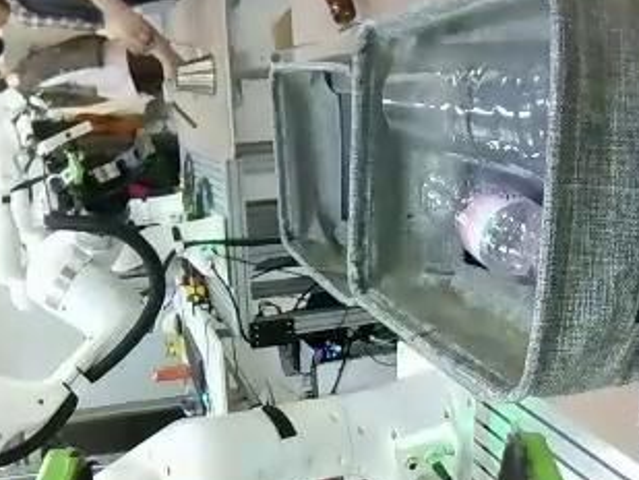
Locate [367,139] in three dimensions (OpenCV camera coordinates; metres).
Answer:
(0.039, -0.081, 0.599)

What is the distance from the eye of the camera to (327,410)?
0.94 m

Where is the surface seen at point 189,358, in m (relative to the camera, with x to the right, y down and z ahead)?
(-0.497, 0.455, 2.813)

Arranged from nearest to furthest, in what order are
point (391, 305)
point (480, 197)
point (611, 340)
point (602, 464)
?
point (611, 340) → point (480, 197) → point (391, 305) → point (602, 464)

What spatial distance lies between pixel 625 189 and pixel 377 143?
28.6cm

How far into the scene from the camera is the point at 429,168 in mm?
616

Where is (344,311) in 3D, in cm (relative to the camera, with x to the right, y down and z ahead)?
(8.1, 23.1, 241.8)

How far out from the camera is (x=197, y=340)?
102.02 inches

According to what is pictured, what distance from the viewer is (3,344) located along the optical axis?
17.504 ft

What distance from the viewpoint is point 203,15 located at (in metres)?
2.43

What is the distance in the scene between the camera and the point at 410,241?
0.62m

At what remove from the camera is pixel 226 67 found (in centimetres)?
224.1

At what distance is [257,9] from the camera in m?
4.01

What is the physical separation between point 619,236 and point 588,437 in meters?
0.43

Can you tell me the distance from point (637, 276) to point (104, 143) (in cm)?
77.9

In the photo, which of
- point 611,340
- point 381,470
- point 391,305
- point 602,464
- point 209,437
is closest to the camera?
point 611,340

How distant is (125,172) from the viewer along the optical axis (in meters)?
0.97

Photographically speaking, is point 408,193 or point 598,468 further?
point 598,468

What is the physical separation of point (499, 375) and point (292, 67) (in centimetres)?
55.8

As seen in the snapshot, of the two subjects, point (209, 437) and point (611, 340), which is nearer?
point (611, 340)

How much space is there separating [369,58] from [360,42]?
0.01 m

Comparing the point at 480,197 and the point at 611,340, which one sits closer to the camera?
the point at 611,340

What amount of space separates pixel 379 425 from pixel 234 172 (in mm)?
1426
